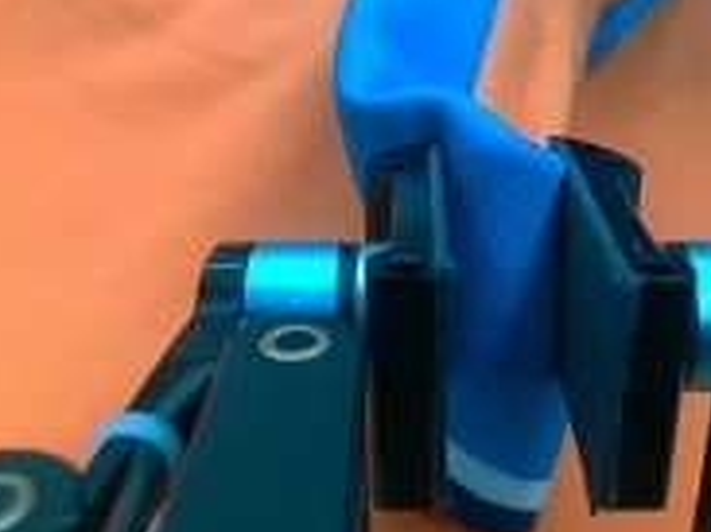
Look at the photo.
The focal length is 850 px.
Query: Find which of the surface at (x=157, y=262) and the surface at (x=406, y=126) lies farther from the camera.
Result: The surface at (x=157, y=262) is deeper.
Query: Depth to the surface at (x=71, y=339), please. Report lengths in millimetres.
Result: Approximately 154 millimetres.
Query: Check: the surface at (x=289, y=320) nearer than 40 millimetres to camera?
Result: no
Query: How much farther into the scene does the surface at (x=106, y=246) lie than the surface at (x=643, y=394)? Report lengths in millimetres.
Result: About 85 millimetres.
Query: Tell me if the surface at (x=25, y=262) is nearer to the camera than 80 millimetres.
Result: no
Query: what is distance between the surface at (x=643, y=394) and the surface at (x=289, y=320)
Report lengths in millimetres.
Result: Around 35 millimetres, point to point.
